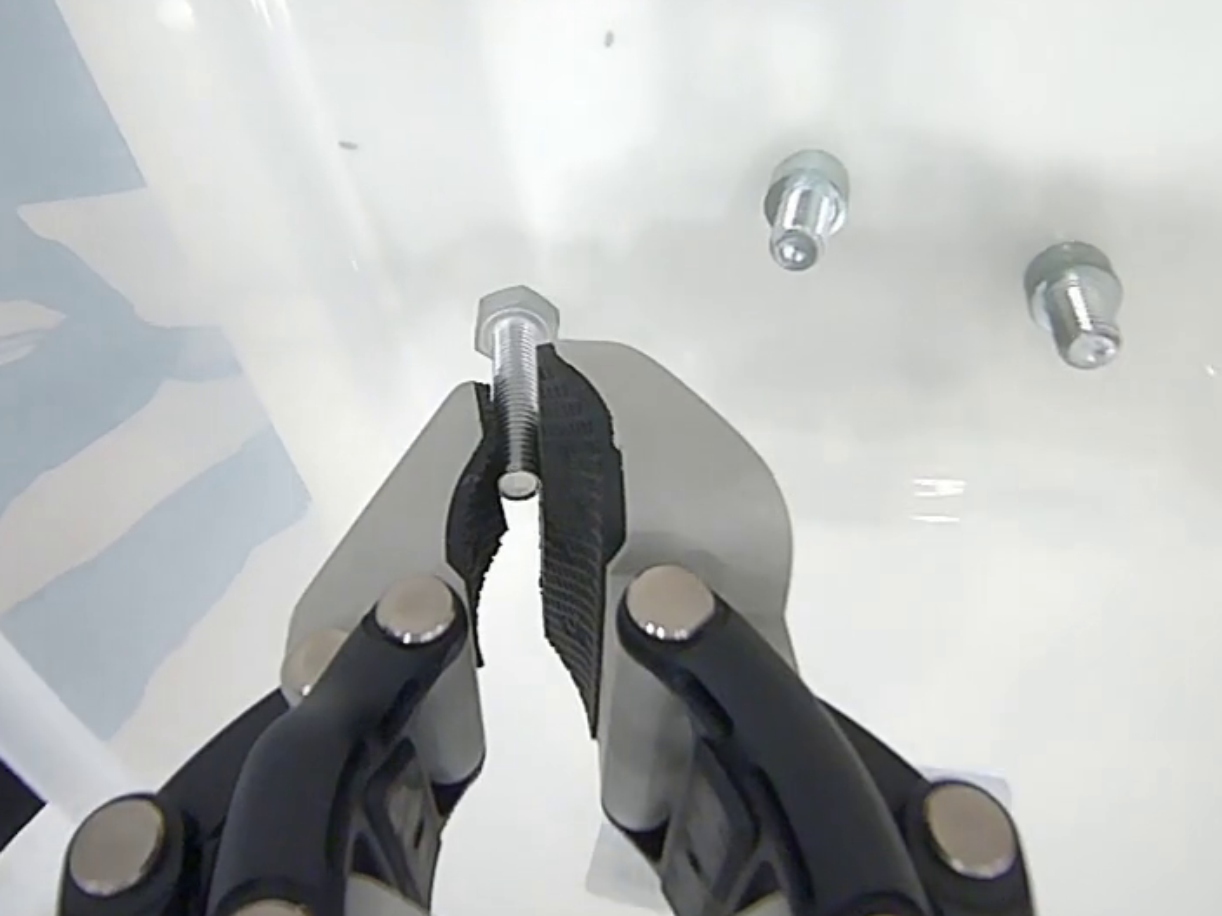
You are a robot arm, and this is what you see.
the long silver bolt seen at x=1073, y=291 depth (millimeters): 120
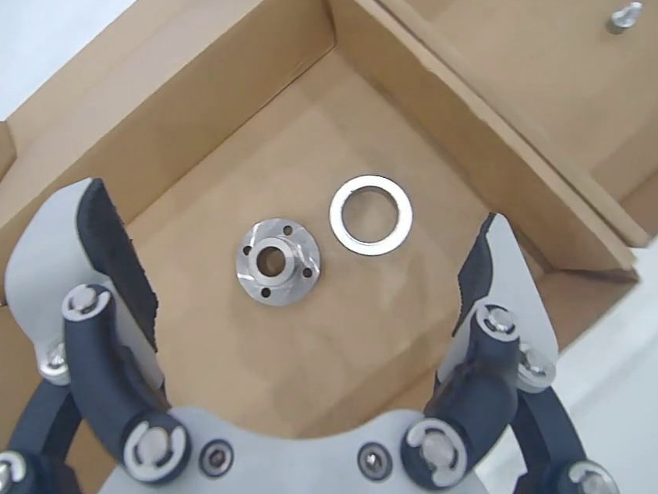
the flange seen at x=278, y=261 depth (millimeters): 237
